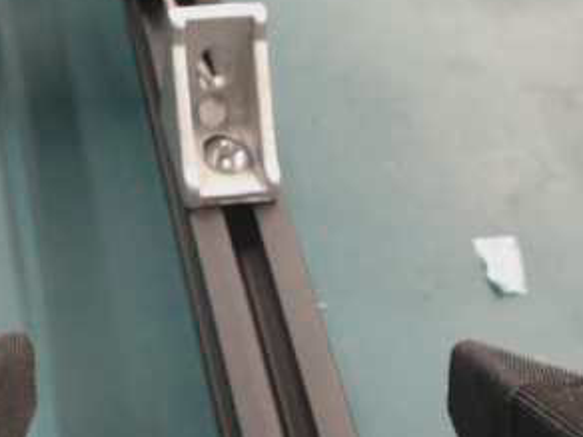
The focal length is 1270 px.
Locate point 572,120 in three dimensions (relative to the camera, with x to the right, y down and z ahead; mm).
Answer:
(73, -25, 339)

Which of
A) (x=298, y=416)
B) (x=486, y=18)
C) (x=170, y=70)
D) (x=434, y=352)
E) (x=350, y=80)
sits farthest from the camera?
(x=486, y=18)

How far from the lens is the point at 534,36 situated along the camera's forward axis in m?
0.365

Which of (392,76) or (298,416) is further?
(392,76)

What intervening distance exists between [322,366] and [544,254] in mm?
98

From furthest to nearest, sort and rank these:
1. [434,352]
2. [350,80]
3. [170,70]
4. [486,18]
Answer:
[486,18], [350,80], [434,352], [170,70]

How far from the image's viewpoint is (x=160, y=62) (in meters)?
0.275

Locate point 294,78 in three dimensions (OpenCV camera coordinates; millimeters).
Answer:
(1, -37, 338)

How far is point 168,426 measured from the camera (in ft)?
0.823

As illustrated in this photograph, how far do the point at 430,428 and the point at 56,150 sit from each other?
11.3 centimetres

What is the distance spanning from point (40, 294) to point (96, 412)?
1.34 inches

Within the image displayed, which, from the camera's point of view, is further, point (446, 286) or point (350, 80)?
point (350, 80)

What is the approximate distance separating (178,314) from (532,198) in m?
0.096

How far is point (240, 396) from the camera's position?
0.216 meters

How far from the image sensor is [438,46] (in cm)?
35.6

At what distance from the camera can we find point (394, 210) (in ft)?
1.003

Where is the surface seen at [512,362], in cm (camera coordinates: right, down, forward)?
(2.5, 1.7, 14.8)

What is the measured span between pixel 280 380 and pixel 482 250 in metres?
0.093

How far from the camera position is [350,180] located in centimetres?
31.2

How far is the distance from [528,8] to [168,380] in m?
0.175

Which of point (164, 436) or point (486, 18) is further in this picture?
point (486, 18)

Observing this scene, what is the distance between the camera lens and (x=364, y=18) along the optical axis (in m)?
0.361

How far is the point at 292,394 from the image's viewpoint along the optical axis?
0.221 metres
